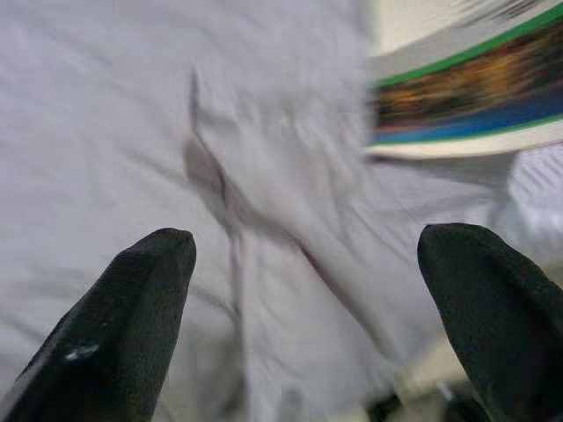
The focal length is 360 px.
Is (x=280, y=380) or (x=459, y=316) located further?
(x=280, y=380)

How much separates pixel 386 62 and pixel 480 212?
0.534ft

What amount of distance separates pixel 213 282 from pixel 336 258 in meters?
0.092

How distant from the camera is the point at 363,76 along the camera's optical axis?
1.070 feet

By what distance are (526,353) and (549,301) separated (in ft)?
0.034

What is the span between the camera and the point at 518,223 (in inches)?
13.18

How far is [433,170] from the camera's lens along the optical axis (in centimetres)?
28.2

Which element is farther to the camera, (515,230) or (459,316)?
(515,230)

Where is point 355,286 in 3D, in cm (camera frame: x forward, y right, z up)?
(21.8, 4.3, -4.6)

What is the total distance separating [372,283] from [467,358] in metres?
0.140

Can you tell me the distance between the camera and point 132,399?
0.209ft

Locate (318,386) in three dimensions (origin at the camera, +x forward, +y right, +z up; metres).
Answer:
(0.228, 0.022, -0.113)

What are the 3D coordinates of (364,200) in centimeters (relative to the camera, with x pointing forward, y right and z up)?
(24.6, 5.5, 0.7)

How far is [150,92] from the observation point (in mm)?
314

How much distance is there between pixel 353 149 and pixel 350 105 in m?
0.053

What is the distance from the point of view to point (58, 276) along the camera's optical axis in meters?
0.240

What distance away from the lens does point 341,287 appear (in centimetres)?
21.7

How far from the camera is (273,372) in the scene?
222mm

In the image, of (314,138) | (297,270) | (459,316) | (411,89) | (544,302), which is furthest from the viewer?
(411,89)

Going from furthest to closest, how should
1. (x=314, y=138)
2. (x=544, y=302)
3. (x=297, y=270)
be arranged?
(x=314, y=138), (x=297, y=270), (x=544, y=302)

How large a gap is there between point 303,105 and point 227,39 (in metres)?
0.124

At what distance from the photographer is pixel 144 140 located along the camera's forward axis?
0.293 metres
